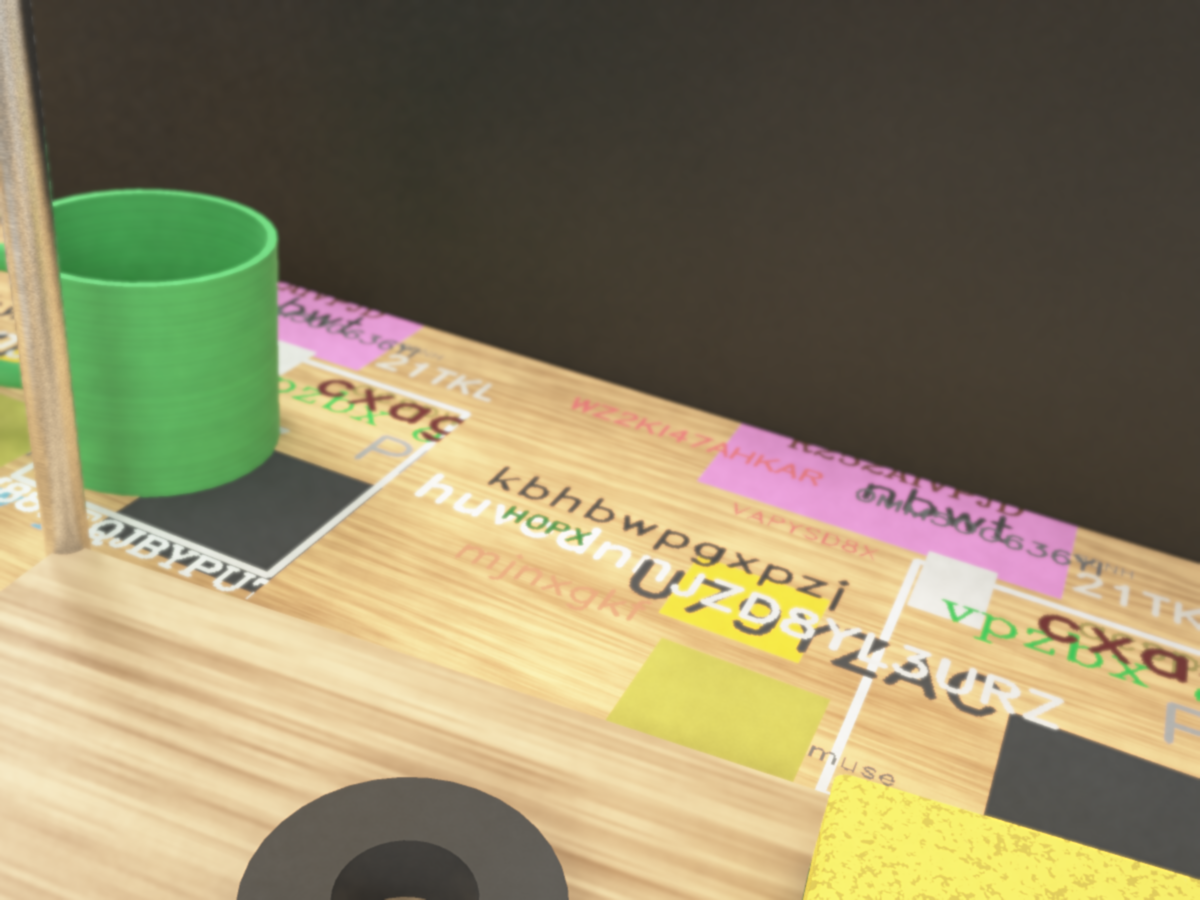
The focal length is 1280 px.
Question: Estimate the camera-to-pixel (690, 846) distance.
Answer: roughly 32.4 centimeters

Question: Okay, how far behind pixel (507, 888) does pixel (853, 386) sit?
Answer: roughly 23.1 centimeters

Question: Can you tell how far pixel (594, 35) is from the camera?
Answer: roughly 49.6 centimeters

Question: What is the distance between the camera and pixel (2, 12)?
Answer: roughly 31.6 centimeters

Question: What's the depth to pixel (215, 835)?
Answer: roughly 31.0 centimeters

